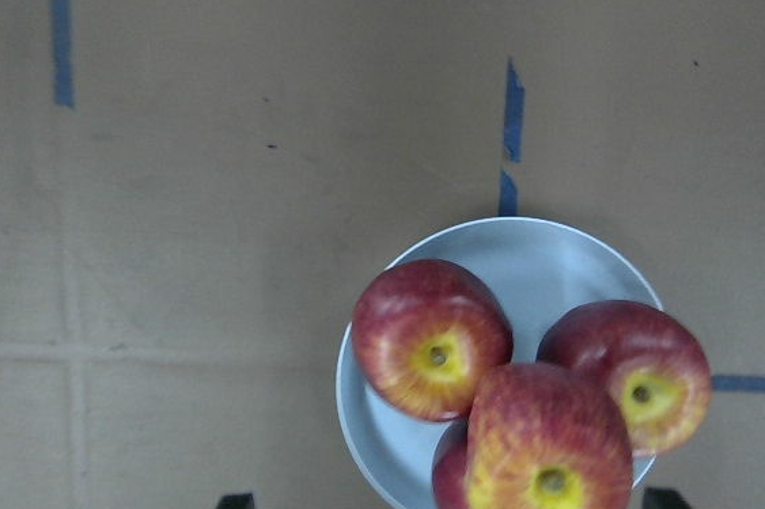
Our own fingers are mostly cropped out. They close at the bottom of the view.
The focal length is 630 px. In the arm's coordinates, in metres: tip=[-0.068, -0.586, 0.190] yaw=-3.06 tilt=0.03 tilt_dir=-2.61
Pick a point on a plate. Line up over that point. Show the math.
Plate: pixel (545, 268)
Going straight down, the gripper lands at: (420, 385)
Offset right in the image ≈ 0.072 m
Offset up in the image ≈ 0.046 m
Image right, in the arm's axes = (cos(yaw), sin(yaw)) = (cos(-3.06), sin(-3.06)) = (-0.997, -0.082)
Image up, in the arm's axes = (-sin(yaw), cos(yaw)) = (0.082, -0.997)
Move = offset right × image right + offset up × image up = 0.072 × (-0.997, -0.082) + 0.046 × (0.082, -0.997) = (-0.068, -0.052) m
Target = tip + move = (-0.068, -0.586) + (-0.068, -0.052) = (-0.136, -0.638) m
Distance to move = √((-0.068)² + (-0.052)²) = 0.086 m
Lined up before moving (within 0.02 m)? 0.086 ≥ 0.02, so no
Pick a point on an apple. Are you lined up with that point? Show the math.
Apple: pixel (430, 326)
Going straight down, the gripper lands at: (420, 385)
Offset right in the image ≈ 0.004 m
Offset up in the image ≈ 0.027 m
Image right, in the arm's axes = (cos(yaw), sin(yaw)) = (cos(-3.06), sin(-3.06)) = (-0.997, -0.082)
Image up, in the arm's axes = (-sin(yaw), cos(yaw)) = (0.082, -0.997)
Move = offset right × image right + offset up × image up = 0.004 × (-0.997, -0.082) + 0.027 × (0.082, -0.997) = (-0.002, -0.027) m
Target = tip + move = (-0.068, -0.586) + (-0.002, -0.027) = (-0.070, -0.613) m
Distance to move = √((-0.002)² + (-0.027)²) = 0.027 m
Lined up (within 0.02 m)? 0.027 ≥ 0.02, so no
